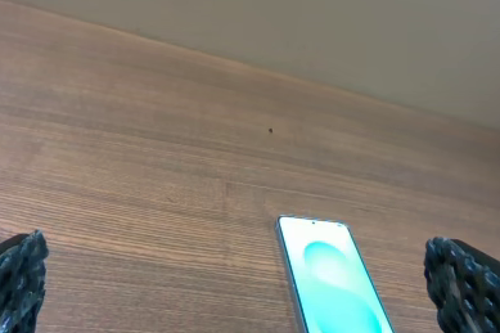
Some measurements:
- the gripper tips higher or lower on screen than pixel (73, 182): lower
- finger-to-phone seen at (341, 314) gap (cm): 24
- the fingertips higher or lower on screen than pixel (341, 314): higher
